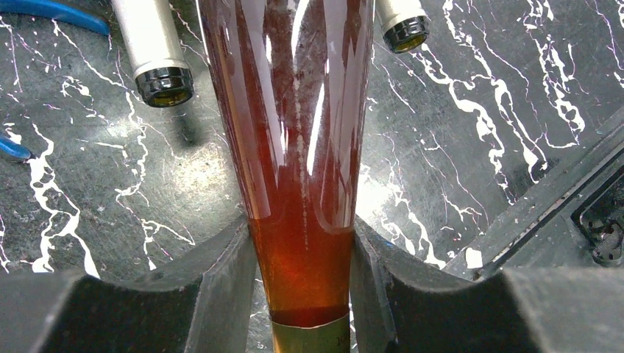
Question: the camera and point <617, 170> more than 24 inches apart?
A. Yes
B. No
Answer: B

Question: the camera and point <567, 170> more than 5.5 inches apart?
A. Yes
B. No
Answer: A

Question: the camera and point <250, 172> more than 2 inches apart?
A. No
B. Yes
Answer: B

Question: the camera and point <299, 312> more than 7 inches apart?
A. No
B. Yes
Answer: A

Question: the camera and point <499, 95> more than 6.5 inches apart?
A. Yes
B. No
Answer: A

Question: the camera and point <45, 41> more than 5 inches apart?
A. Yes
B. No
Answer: A

